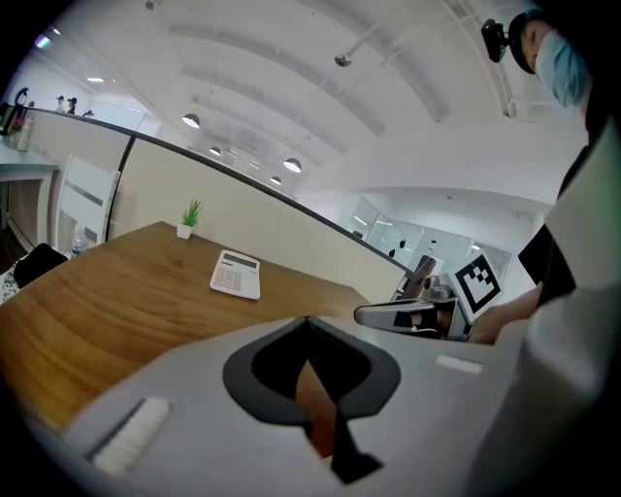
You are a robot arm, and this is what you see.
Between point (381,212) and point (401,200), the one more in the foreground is point (401,200).
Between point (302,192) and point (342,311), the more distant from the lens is point (302,192).
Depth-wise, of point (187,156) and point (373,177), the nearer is point (187,156).
